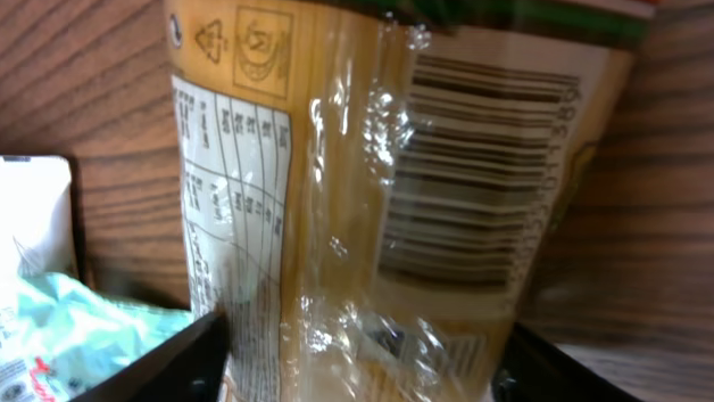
**How far from the camera would you say the spot at pixel (144, 26) is? Tell me briefly.**
Roughly 0.105 metres.

**Please report the distance between the lens and the spot at pixel (473, 352). Tell me briefly.**
0.067 metres, roughly.

**depth check: the spot at pixel (607, 342) beyond the spot at pixel (116, 370)?**
no

**In this picture, how far from the camera is the spot at pixel (249, 297)? Tell me briefly.**
Roughly 0.074 metres.

**What distance separates the spot at pixel (315, 351) from the camera? Tell me briefly.**
Close to 0.074 metres.

**Work out how far the spot at pixel (246, 150) is from the camera's viewpoint. Tell me briefly.**
Roughly 0.062 metres from the viewpoint.

